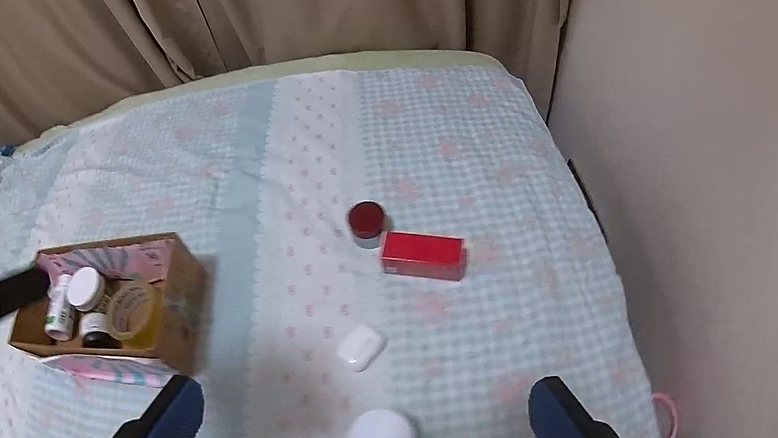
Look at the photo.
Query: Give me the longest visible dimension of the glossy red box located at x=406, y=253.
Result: I make the glossy red box located at x=406, y=253 about 10.4 cm.
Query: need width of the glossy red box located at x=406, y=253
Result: Somewhere near 5.1 cm.
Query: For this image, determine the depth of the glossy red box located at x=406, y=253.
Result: 47.3 cm, roughly.
